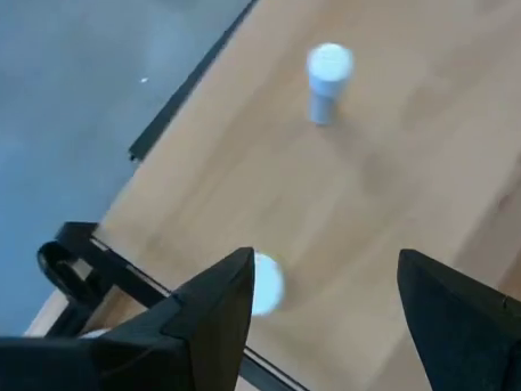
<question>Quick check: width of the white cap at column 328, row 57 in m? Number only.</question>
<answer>0.020</answer>
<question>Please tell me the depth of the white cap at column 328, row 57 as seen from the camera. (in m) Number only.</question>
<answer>0.162</answer>
